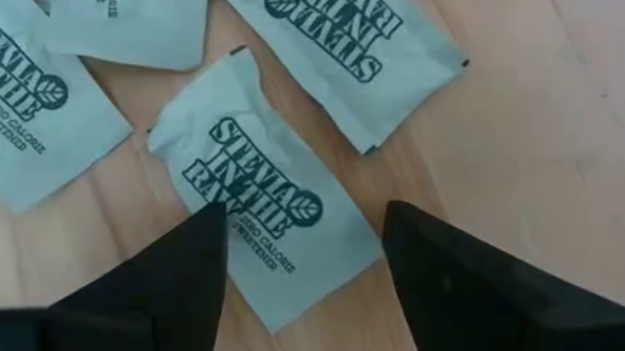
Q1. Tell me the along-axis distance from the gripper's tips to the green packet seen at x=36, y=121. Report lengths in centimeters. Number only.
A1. 1.3

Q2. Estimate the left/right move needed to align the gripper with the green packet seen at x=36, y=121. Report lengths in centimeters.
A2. left by 6.8

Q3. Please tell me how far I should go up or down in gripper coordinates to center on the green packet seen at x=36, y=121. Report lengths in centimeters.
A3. up by 2.1

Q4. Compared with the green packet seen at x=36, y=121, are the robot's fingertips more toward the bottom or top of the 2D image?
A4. bottom

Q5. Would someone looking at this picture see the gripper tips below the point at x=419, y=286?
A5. no

